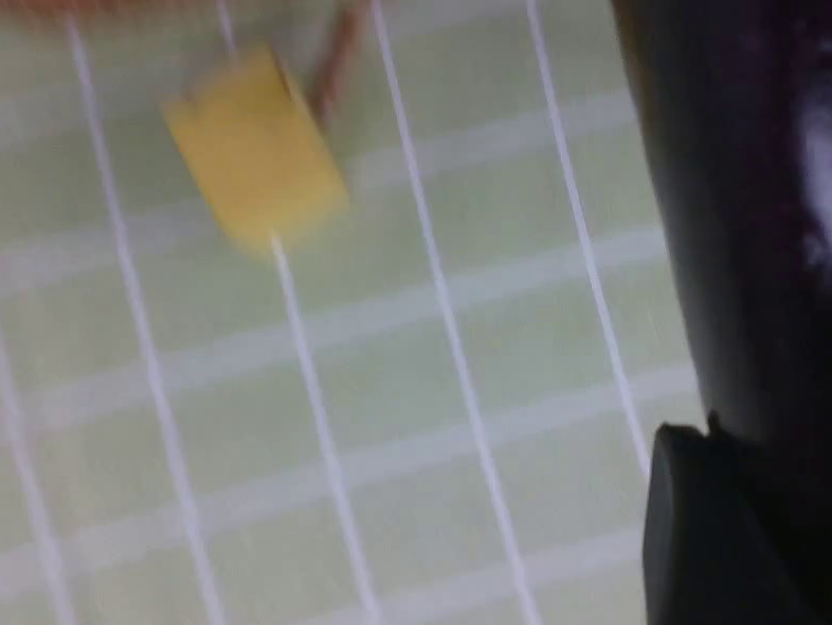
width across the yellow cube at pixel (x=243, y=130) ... 3.6cm
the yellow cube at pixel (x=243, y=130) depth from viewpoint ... 25.6cm
